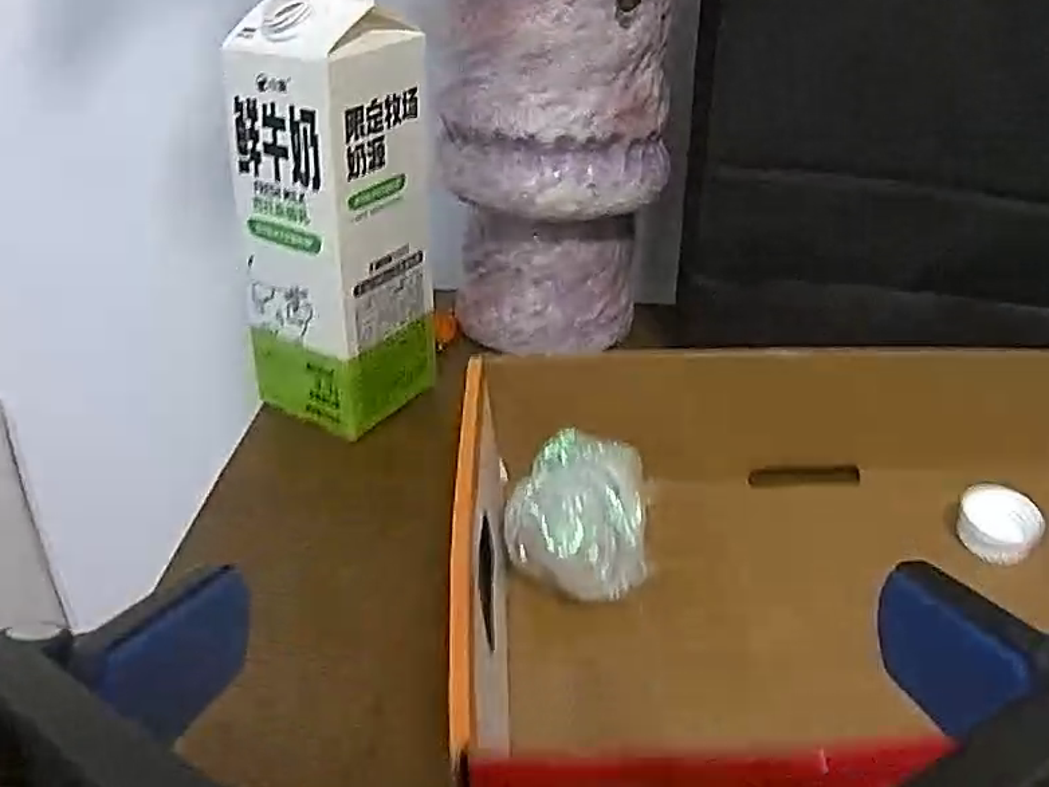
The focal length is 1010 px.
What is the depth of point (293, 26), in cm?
42.5
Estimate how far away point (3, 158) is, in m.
0.686
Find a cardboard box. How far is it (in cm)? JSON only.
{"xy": [729, 701], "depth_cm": 35.9}
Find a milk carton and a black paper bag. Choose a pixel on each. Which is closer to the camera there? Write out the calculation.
Milk carton: pixel (326, 78), depth ≈ 41.7 cm
Black paper bag: pixel (930, 35), depth ≈ 48.6 cm
Depths: 41.7 < 48.6
Answer: milk carton
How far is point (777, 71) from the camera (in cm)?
50.2
